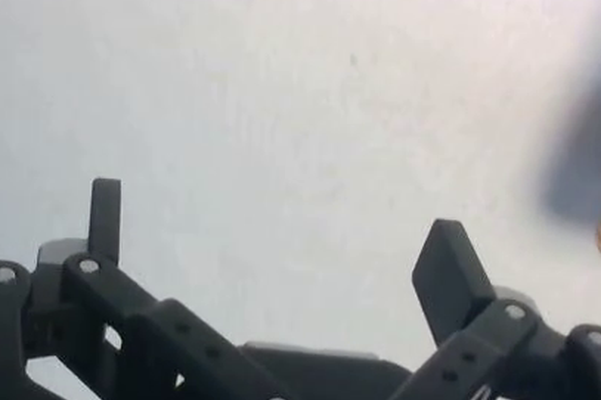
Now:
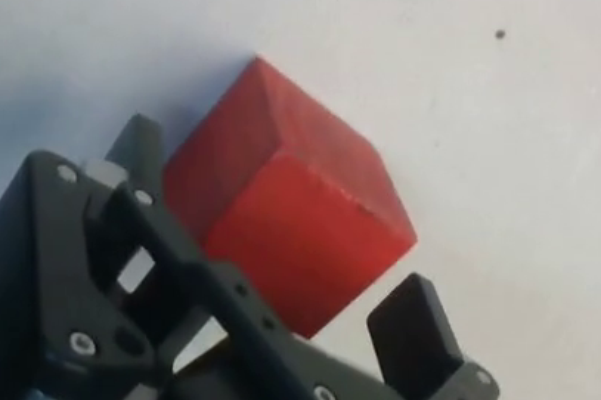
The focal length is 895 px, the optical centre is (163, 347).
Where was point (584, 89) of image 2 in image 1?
out of view
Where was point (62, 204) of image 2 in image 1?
moved
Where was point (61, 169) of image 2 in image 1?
moved
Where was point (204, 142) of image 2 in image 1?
out of view
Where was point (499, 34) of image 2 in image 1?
out of view
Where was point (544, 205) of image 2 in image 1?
out of view
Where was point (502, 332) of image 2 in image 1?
out of view
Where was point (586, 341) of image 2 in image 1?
out of view
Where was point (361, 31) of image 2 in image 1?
out of view
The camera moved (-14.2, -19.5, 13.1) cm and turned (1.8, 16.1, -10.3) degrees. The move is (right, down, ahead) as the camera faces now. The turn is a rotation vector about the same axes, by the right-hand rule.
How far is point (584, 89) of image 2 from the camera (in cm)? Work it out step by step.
In image 1: out of view, so can't triangulate
Estimated depth ≈ 26.2 cm
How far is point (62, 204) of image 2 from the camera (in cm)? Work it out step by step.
In image 1: it moved, so can't triangulate
Estimated depth ≈ 17.6 cm
